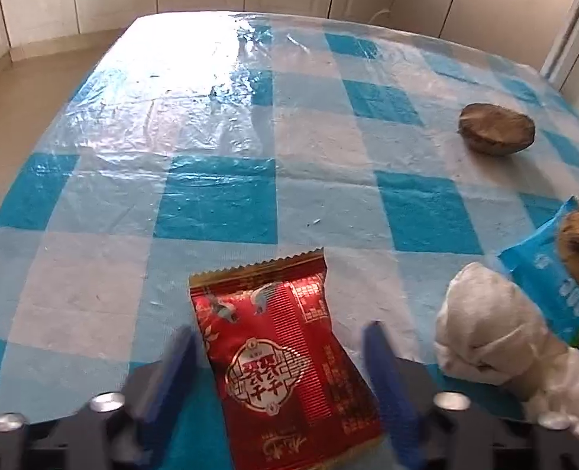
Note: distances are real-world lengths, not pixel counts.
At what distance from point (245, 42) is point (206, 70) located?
0.07 m

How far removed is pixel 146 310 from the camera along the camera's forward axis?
132 millimetres

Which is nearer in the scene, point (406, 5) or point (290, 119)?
point (290, 119)

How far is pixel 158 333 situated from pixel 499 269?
0.17 m

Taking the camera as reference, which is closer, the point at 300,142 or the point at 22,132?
the point at 300,142

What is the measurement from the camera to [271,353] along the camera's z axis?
0.357 ft

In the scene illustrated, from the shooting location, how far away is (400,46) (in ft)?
1.16

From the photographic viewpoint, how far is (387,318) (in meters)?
0.14

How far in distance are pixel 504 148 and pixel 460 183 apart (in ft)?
0.19

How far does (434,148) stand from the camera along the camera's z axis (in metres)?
0.23

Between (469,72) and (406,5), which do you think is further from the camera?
(406,5)

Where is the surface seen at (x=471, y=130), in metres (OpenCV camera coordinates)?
(0.129, -0.075, 0.228)

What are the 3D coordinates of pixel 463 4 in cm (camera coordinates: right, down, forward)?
(48.5, -63.8, 77.0)

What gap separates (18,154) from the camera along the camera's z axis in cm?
96.7

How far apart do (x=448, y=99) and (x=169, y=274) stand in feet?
0.92

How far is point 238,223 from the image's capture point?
0.17 meters

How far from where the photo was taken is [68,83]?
1.25m

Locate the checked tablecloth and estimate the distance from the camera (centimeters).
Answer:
[214,203], 17.1 centimeters

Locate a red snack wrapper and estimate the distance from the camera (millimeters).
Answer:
(286, 374), 106 millimeters
